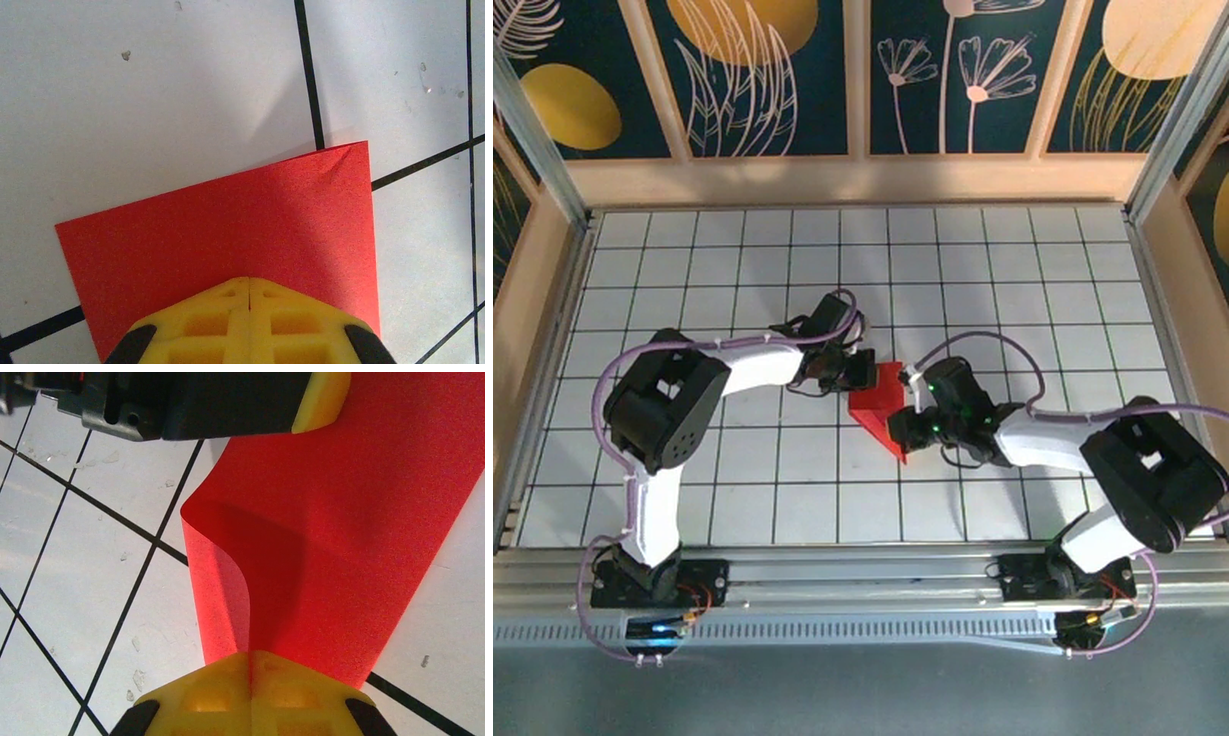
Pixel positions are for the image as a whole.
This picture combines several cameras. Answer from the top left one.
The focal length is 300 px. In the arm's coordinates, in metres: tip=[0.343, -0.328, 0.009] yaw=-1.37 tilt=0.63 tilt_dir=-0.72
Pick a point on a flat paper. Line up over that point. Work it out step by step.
Flat paper: pixel (228, 220)
Going straight down, the gripper lands at: (244, 291)
Error right in the picture ≈ -0.007 m
Error up in the picture ≈ 0.024 m
Picture right, in the arm's axes = (cos(yaw), sin(yaw)) = (cos(-1.37), sin(-1.37)) = (0.199, -0.980)
Picture up, in the arm's axes = (-sin(yaw), cos(yaw)) = (0.980, 0.199)
Move = error right × picture right + error up × picture up = -0.007 × (0.199, -0.980) + 0.024 × (0.980, 0.199) = (0.022, 0.012) m
New position = tip + move = (0.343, -0.328) + (0.022, 0.012) = (0.365, -0.316) m
Distance to move = √(0.022² + 0.012²) = 0.025 m
Already lined up (within 0.02 m)? 0.025 ≥ 0.02, so no
